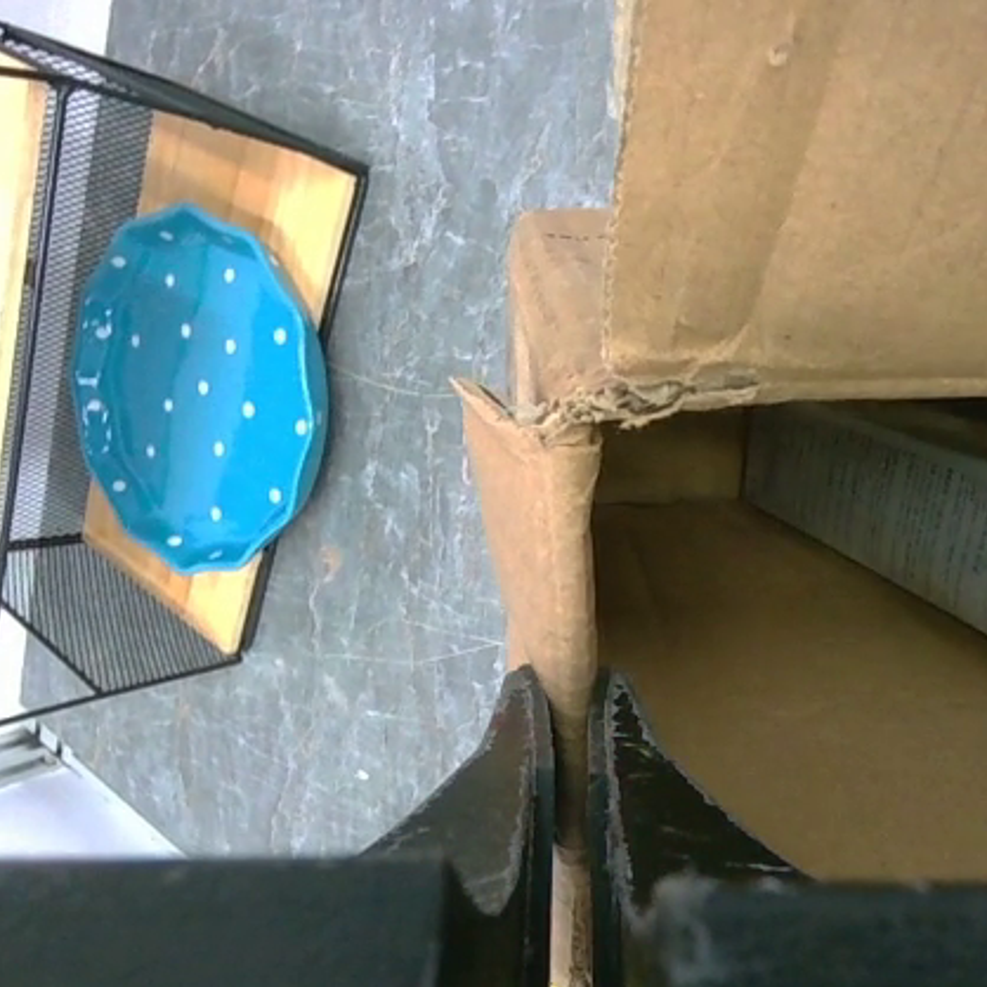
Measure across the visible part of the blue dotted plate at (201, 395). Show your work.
Real span ≈ 19.3 cm
Edges: (180, 206), (220, 567)
Apparent span = sqrt((220 - 180)^2 + (567 - 206)^2) = 363 px
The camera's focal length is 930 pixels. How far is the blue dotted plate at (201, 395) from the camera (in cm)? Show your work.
Distance = focal length * real span / apparent span = 930 * 19.3 / 363 = 49.4 cm
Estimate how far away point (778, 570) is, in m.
0.270
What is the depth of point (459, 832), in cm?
8.4
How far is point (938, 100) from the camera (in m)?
0.075
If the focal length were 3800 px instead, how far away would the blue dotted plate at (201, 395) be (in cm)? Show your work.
Distance = focal length * real span / apparent span = 3800 * 19.3 / 363 = 202.0 cm
